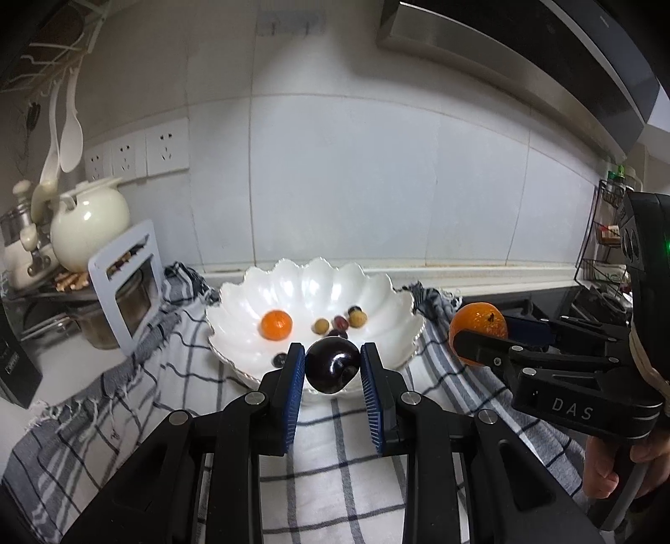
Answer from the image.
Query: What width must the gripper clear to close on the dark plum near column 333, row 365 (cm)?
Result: 2.8 cm
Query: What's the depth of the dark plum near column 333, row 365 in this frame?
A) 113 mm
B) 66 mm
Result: A
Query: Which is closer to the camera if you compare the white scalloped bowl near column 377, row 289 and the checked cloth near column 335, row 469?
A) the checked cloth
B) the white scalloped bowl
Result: A
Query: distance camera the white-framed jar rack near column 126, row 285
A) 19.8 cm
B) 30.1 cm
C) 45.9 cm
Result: B
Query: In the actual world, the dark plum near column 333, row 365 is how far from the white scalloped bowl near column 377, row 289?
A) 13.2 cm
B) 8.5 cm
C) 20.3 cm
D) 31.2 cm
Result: D
